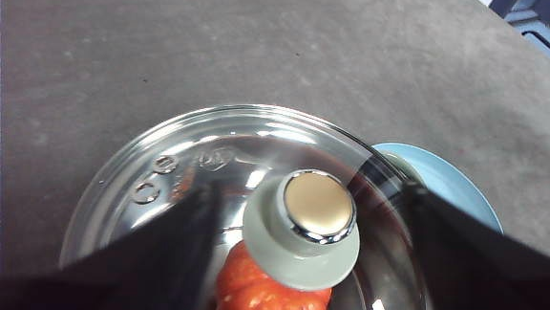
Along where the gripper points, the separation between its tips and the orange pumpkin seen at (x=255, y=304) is 9.0cm.
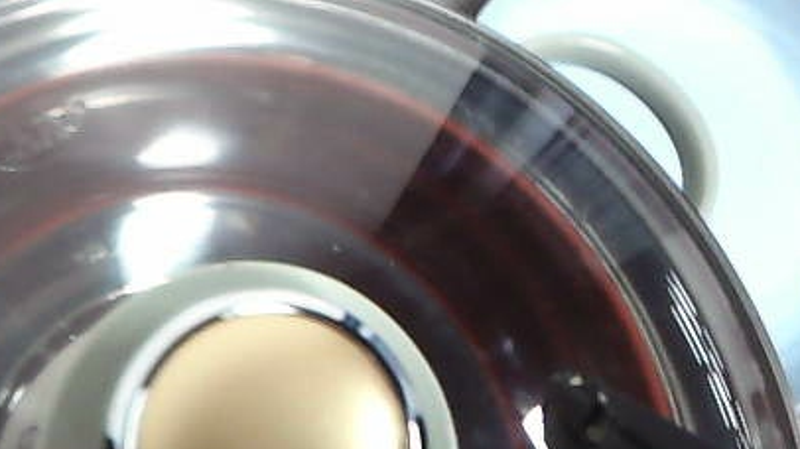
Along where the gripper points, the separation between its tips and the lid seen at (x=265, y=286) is 1.3cm.
